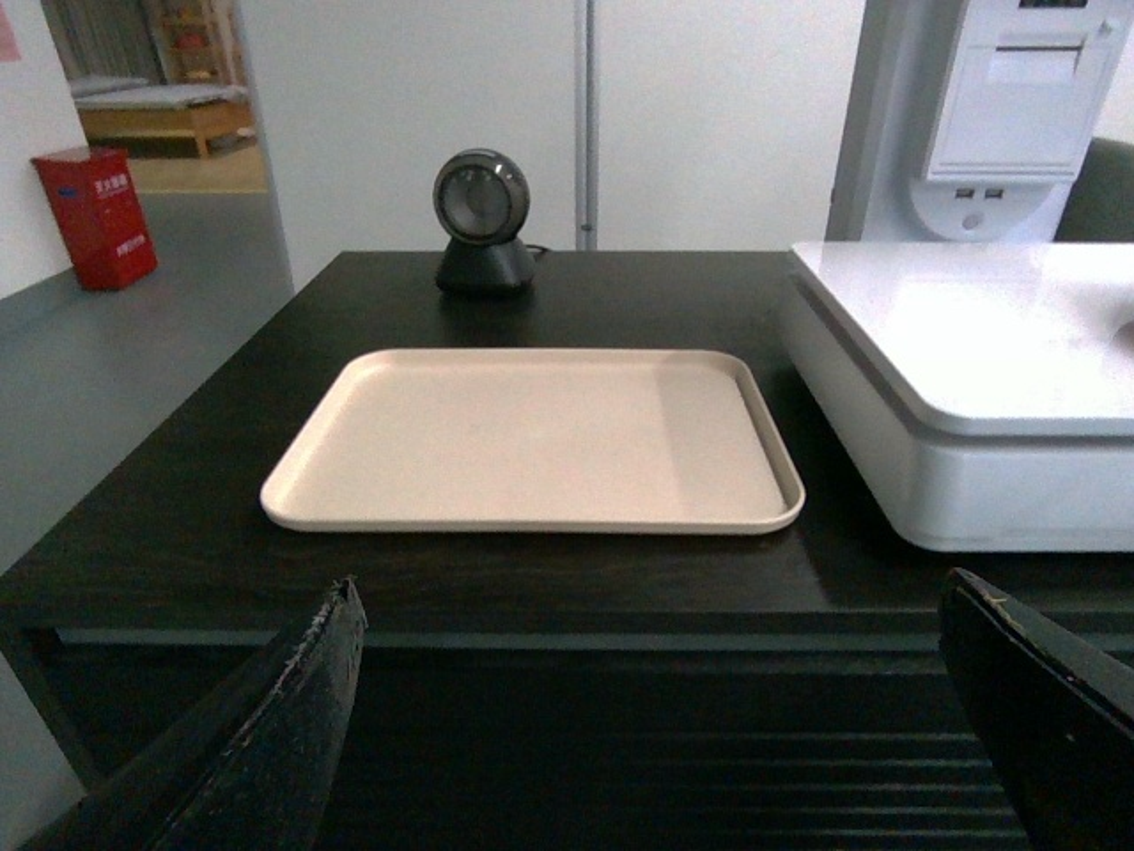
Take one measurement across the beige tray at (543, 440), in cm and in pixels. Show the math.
True size ~ 30.6 cm
Opposite edges: (295, 438), (782, 443)
Size in the image = sqrt((782 - 295)**2 + (443 - 438)**2) = 487 px
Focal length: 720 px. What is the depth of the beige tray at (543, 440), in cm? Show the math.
Distance = focal length * true size / size in the image = 720 * 30.6 / 487 = 45.2 cm
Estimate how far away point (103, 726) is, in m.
0.378
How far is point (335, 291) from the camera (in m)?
0.725
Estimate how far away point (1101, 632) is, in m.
0.337
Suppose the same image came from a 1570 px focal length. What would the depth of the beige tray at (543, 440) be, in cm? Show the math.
Distance = focal length * true size / size in the image = 1570 * 30.6 / 487 = 98.6 cm
